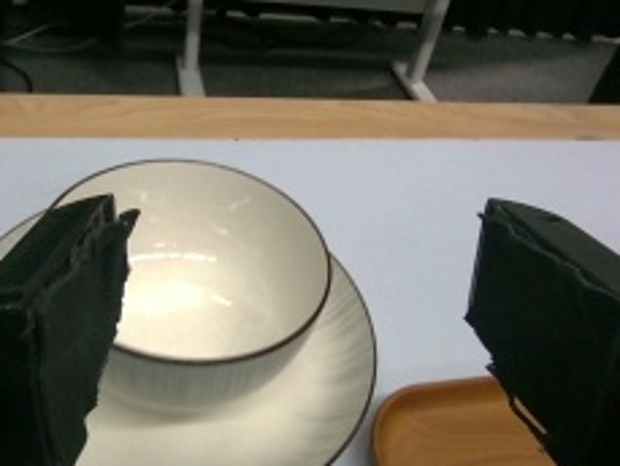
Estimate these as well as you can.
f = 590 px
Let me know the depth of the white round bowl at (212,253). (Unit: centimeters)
28.6 cm.
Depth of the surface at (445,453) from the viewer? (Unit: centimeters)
26.2 cm.
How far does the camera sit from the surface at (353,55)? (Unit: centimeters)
210.7 cm.
